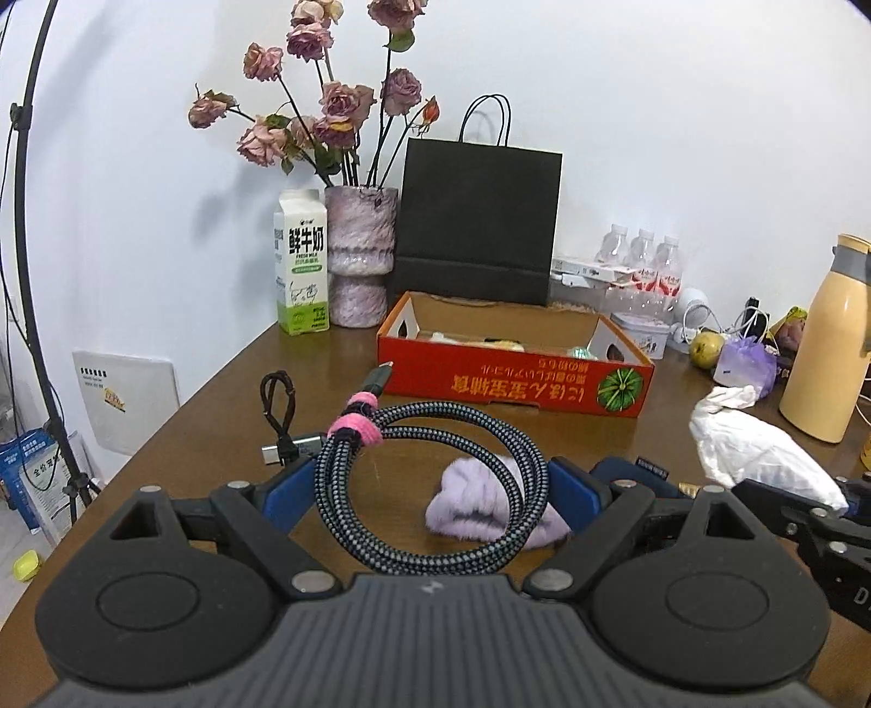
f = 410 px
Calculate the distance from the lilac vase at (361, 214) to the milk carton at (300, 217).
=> about 9.5 centimeters
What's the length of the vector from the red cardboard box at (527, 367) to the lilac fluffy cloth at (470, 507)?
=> about 22.1 centimeters
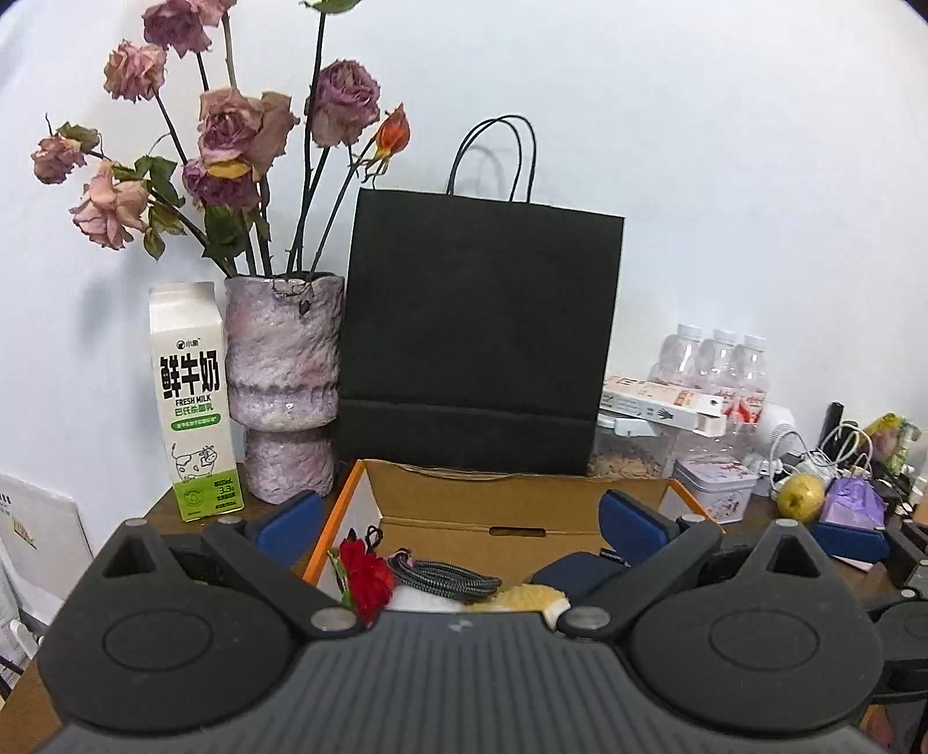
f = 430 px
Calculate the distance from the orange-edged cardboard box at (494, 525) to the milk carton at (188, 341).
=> about 34.3 centimeters
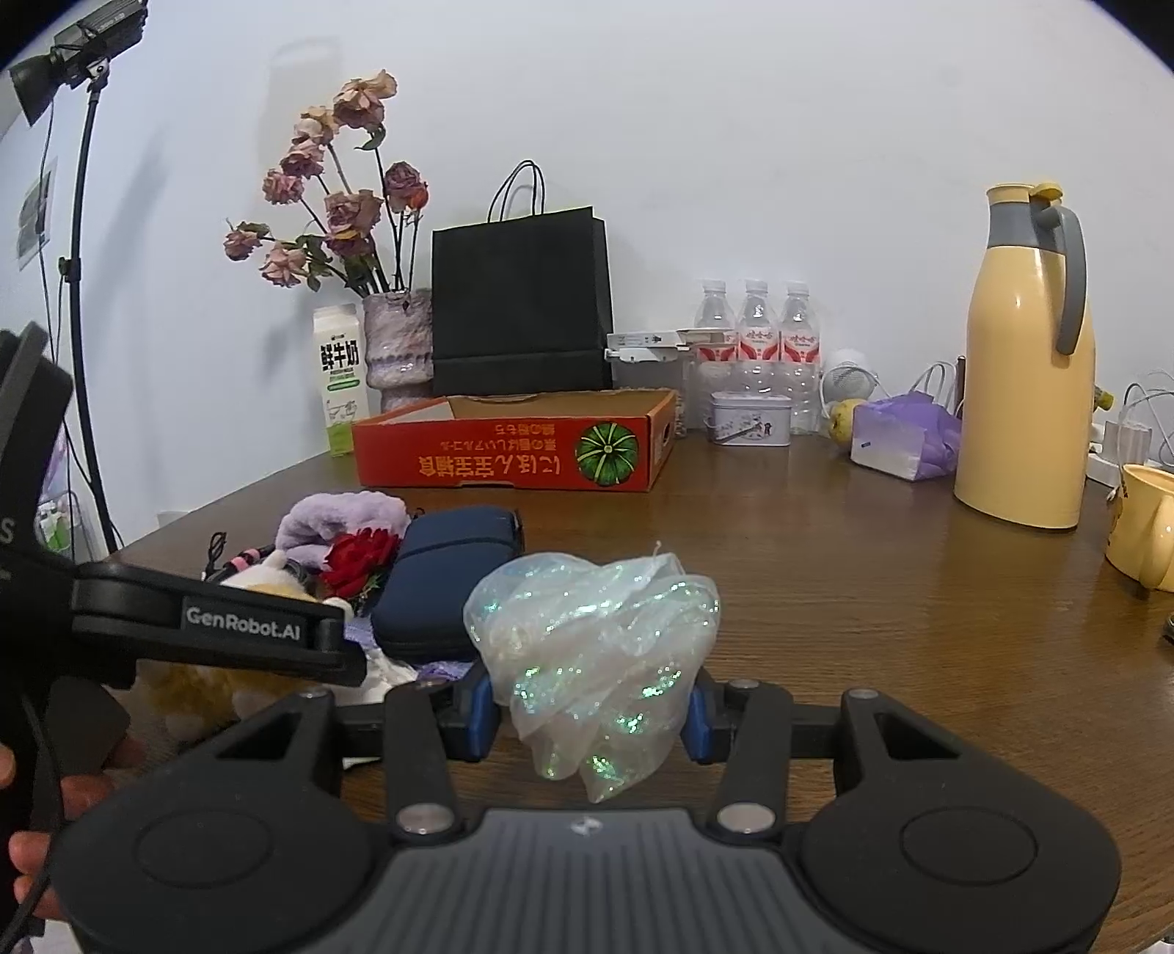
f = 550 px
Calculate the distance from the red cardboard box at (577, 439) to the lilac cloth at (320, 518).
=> about 24.3 centimeters
